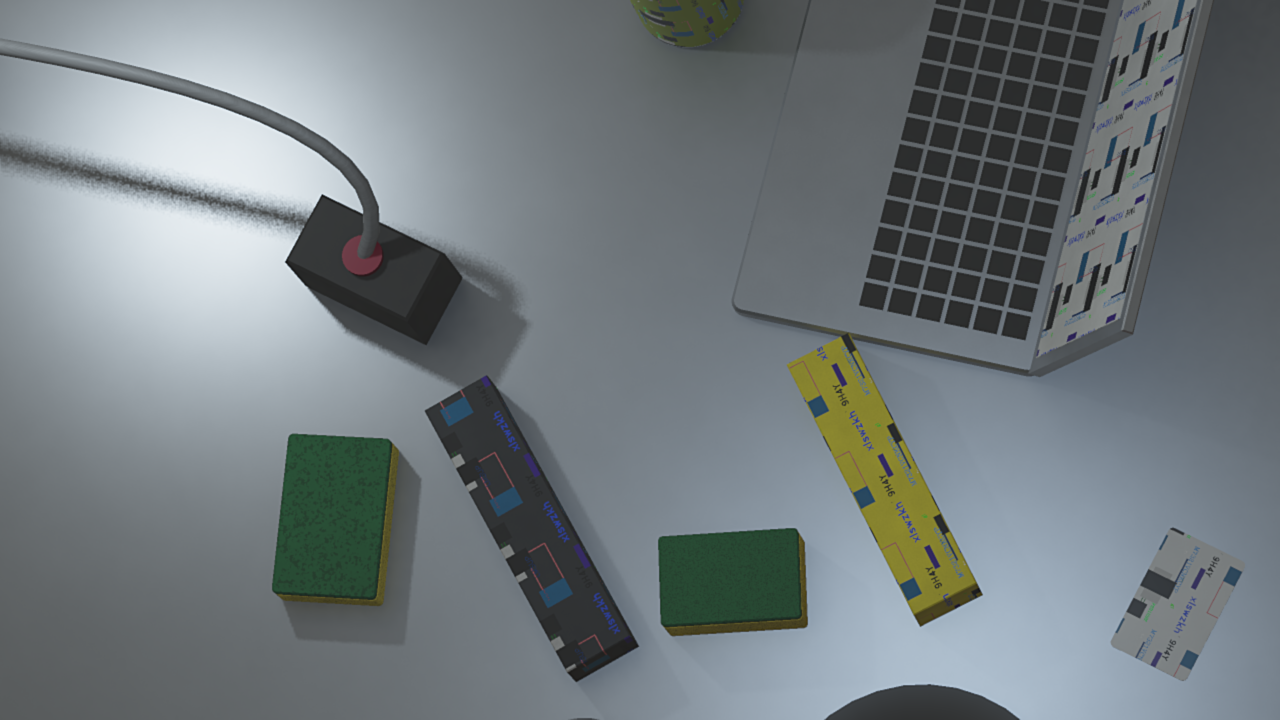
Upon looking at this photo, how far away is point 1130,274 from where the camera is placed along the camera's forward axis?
313.8 centimetres

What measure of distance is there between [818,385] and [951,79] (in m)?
0.227

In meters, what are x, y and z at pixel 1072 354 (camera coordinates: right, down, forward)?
(0.271, -0.003, 3.218)

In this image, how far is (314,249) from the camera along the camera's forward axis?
334.4 centimetres

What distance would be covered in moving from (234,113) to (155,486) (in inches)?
10.20

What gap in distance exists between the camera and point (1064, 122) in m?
3.337

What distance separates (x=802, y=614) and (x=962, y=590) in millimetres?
104

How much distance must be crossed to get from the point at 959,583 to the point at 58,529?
0.604m

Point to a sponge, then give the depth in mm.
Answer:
(732, 582), 3274 mm

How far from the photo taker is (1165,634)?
325.7 centimetres

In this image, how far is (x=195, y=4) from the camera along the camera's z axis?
347.0 cm

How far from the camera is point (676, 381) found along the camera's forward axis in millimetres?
3351

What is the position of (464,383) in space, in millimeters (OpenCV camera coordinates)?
(-115, 15, 3374)

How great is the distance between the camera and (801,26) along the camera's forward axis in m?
3.396

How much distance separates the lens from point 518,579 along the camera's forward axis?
10.820 feet

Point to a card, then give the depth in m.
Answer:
(1177, 604), 3.261 m
